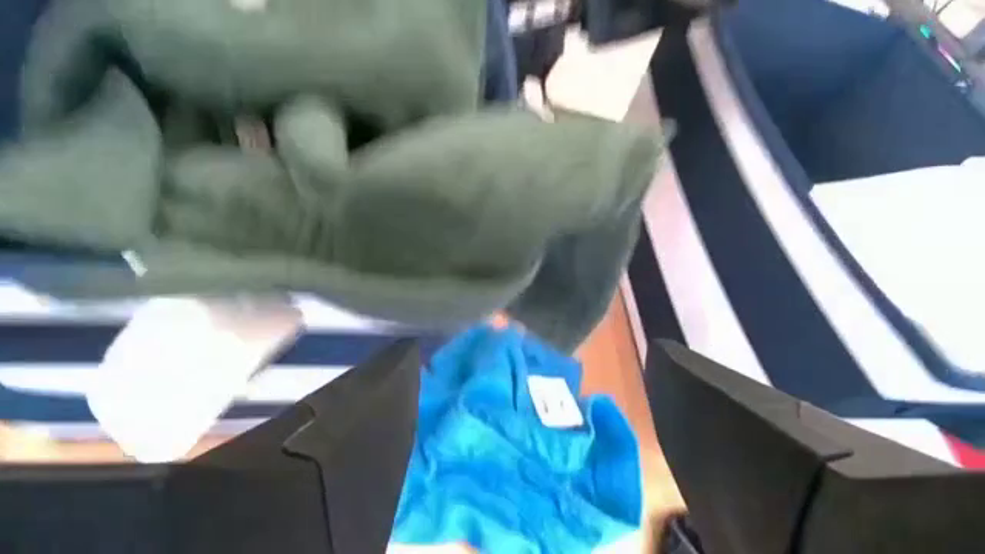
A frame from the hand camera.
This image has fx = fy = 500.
Input: Is the cloth at pixel (517, 487) beyond where the jaws end up after a 0.1 m advance along their pointing direction? Return a boolean.
Output: true
Input: How much should the hand move up or down, in its own frame, to line up with the cloth at pixel (517, 487)?
Output: down 0.222 m
